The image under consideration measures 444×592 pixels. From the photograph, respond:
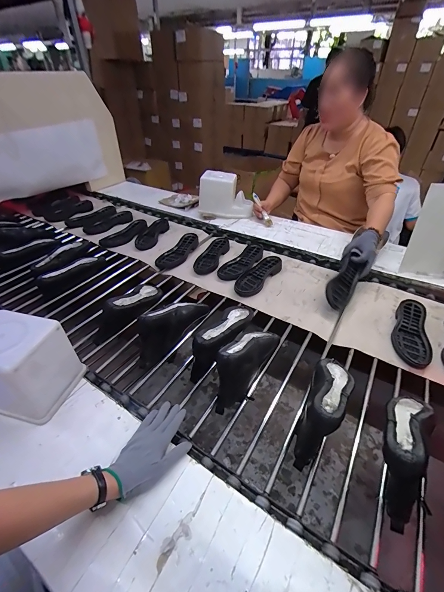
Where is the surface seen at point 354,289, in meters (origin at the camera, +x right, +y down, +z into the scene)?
(0.425, -0.020, 0.911)

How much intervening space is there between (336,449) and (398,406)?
221 millimetres

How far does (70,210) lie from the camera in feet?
4.892

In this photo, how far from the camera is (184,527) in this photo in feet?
1.404

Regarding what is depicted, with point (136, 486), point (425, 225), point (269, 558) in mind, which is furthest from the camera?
point (425, 225)

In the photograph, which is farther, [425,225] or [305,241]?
[305,241]

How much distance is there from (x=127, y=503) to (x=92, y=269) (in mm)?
765

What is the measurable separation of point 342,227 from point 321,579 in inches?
47.62

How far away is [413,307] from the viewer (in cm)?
82.7

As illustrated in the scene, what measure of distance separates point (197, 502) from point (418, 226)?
0.962 m

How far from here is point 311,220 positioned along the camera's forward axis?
1.325 meters

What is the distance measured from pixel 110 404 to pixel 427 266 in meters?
1.045

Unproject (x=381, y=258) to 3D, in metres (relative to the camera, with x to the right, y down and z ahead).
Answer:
(0.599, -0.141, 1.064)

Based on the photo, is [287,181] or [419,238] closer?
[419,238]

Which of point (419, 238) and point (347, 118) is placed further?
point (347, 118)

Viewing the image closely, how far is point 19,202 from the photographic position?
143.2cm

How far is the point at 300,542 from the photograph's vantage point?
0.414m

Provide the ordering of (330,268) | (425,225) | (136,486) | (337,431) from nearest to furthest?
(136,486), (337,431), (425,225), (330,268)

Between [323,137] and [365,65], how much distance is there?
270 mm

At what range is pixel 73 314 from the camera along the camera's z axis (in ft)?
2.883

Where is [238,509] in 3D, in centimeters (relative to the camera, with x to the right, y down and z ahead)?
(2.6, 33.5, 44.4)

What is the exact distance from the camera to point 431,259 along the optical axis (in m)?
0.942

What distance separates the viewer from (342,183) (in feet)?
3.916
